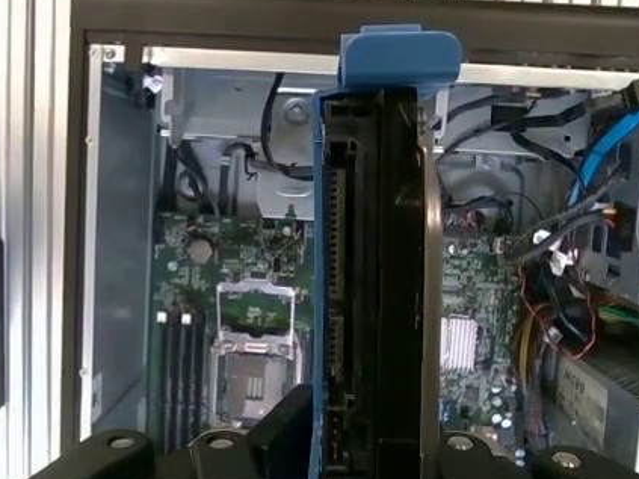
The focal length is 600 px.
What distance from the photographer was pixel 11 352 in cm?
53.0

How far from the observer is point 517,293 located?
1.623 feet

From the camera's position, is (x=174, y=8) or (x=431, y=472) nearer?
(x=431, y=472)

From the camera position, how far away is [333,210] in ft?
0.388

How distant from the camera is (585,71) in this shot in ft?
1.075

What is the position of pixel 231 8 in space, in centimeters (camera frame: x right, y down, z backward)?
(-4.8, -12.8, -32.4)

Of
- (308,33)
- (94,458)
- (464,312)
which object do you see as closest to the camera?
(94,458)

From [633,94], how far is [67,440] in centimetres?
37.9

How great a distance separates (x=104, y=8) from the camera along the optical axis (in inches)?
12.96

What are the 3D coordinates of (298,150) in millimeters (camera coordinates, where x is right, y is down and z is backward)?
(-14, -61, -405)

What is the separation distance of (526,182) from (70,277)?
1.168 ft

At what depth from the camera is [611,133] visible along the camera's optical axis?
0.354m

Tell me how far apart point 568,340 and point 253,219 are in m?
0.261

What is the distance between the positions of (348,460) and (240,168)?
0.407 m

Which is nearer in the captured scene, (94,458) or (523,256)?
(94,458)

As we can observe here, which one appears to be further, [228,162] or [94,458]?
[228,162]

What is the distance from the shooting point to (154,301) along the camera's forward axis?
504 mm

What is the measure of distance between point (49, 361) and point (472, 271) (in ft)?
1.239

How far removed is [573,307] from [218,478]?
396 millimetres

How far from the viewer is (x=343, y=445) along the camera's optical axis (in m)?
0.117

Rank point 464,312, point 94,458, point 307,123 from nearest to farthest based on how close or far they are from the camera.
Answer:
point 94,458
point 307,123
point 464,312

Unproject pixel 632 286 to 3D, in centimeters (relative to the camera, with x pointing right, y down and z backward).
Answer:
(19.2, 2.9, -37.5)

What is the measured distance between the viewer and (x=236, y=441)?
11.4 cm
